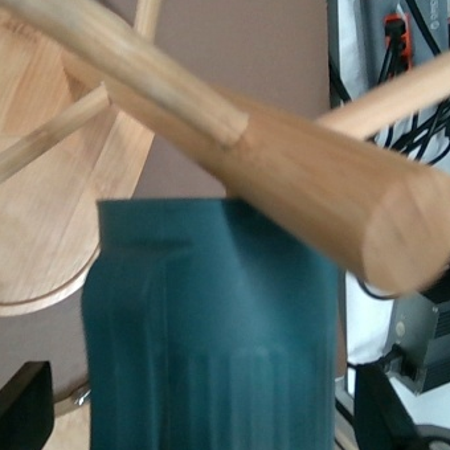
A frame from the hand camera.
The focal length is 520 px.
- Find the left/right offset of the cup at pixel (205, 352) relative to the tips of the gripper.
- 3 mm right.
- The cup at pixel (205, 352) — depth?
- 124 mm.
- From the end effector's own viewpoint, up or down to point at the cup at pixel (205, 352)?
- Up.
